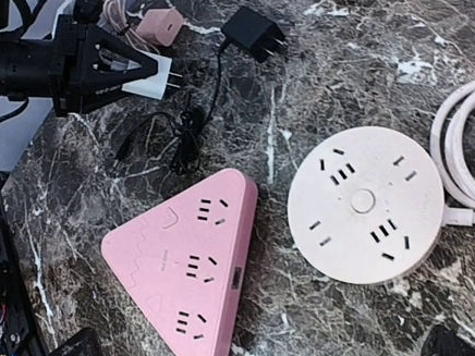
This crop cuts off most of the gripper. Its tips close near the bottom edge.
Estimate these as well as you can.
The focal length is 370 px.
fingers to the black plug at pixel x=251, y=32 how far
Measure in centimeters.
Answer: 27.9 cm.
